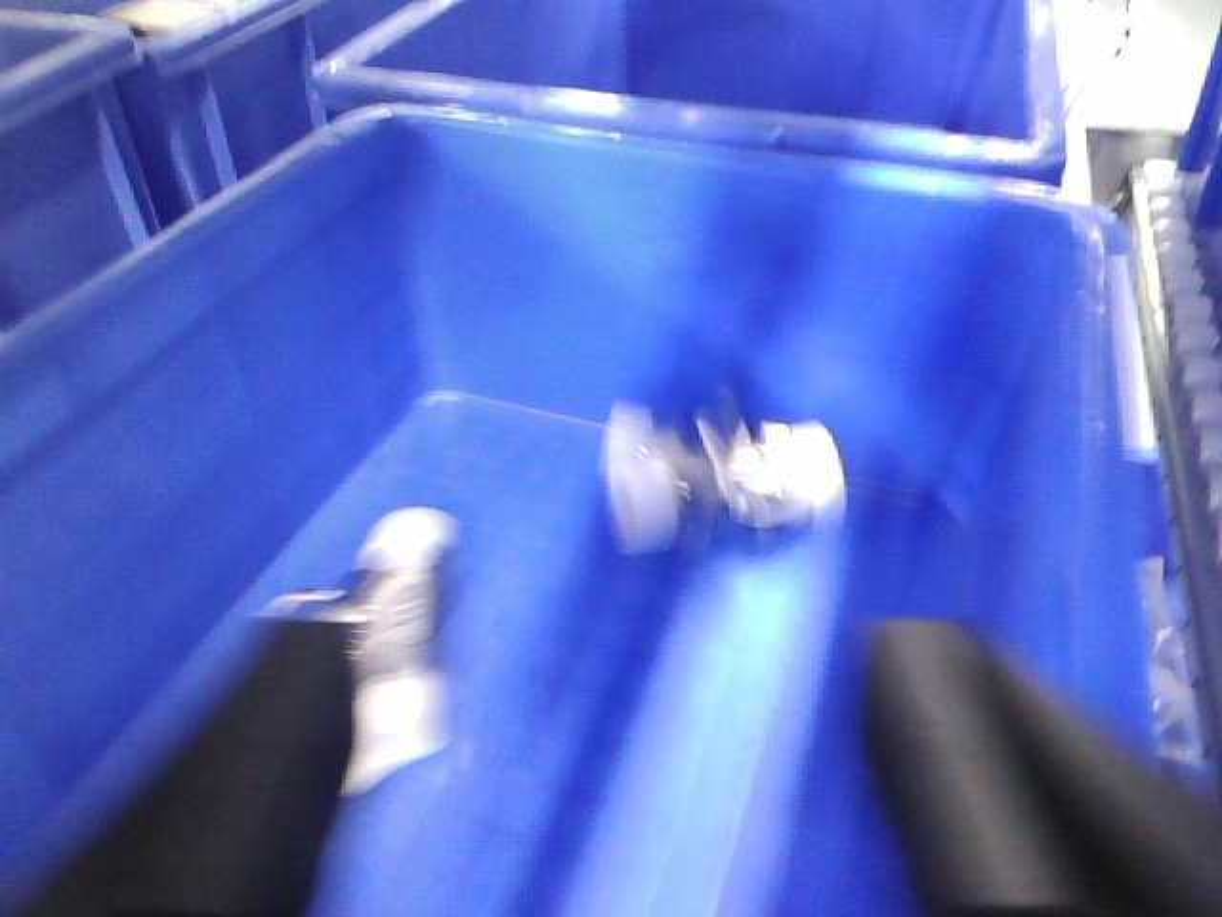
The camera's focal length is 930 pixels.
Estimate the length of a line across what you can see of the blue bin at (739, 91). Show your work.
True size ≈ 35.0 cm
Endpoints: (323, 91), (1058, 91)
Size in pixels = 1058 - 323 = 735 px
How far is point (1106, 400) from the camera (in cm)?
26.7
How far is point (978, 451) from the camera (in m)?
0.415
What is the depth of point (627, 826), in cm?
32.7
